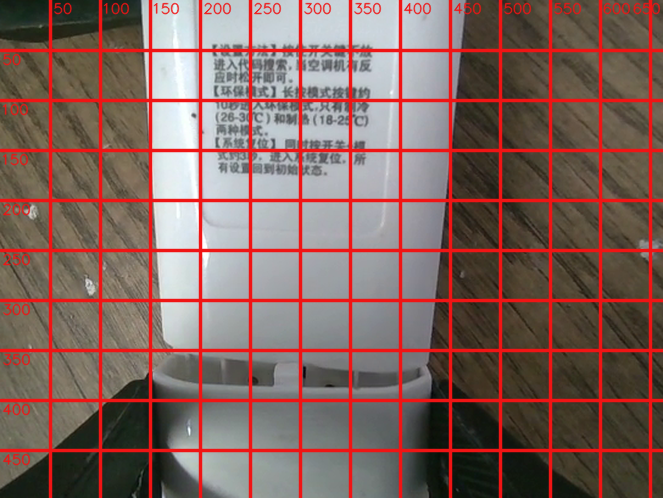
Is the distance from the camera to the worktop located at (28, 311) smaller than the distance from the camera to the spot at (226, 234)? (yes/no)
No

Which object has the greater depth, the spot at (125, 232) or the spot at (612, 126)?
The spot at (125, 232)

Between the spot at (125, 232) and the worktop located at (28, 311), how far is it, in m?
0.044 meters

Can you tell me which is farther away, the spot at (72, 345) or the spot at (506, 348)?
The spot at (72, 345)

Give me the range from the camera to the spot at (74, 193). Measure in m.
0.140 meters

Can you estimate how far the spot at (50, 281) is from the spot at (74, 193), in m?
0.028 meters

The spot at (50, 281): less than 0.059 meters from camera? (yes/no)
No

